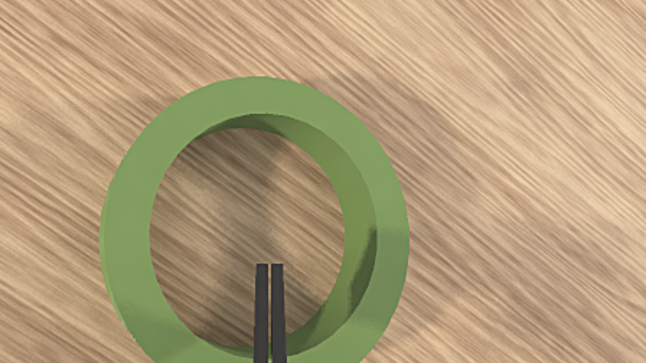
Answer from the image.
Along where the gripper points, the separation between its tips and the roll of tape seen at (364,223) is 4 cm.
The roll of tape is positioned to the gripper's right.
In the photo, pixel (469,43) is found to the right of the gripper.
For the fingers to line up with pixel (242,346), the hand should shift 1 cm to the left.
For the fingers to line up with pixel (108,113), the hand should shift 5 cm to the left.
